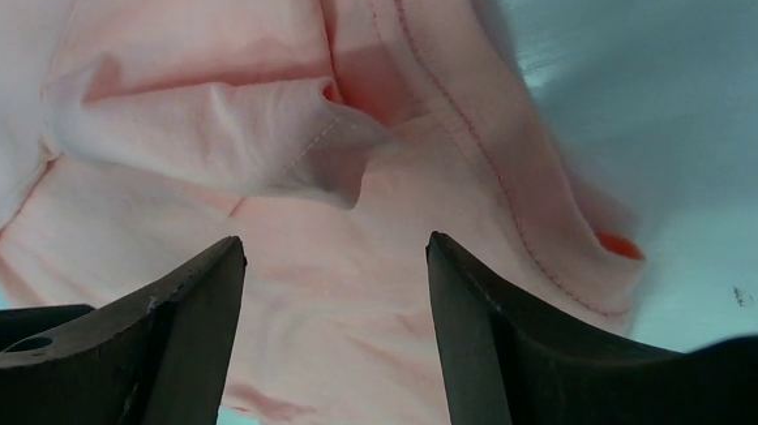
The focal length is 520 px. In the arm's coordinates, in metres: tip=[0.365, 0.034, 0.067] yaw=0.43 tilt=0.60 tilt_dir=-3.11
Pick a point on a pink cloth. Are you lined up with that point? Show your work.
Pink cloth: at (189, 55)
Where the gripper would land if lowered straight down: (392, 183)
Error right in the image ≈ -0.079 m
Error up in the image ≈ 0.031 m
Image right, in the arm's axes = (cos(yaw), sin(yaw)) = (cos(0.43), sin(0.43)) = (0.909, 0.417)
Image up, in the arm's axes = (-sin(yaw), cos(yaw)) = (-0.417, 0.909)
Move = error right × image right + error up × image up = -0.079 × (0.909, 0.417) + 0.031 × (-0.417, 0.909) = (-0.085, -0.005) m
New position = tip + move = (0.365, 0.034) + (-0.085, -0.005) = (0.280, 0.029) m
Distance to move = √((-0.085)² + (-0.005)²) = 0.085 m
Lined up (within 0.02 m)? 0.085 ≥ 0.02, so no
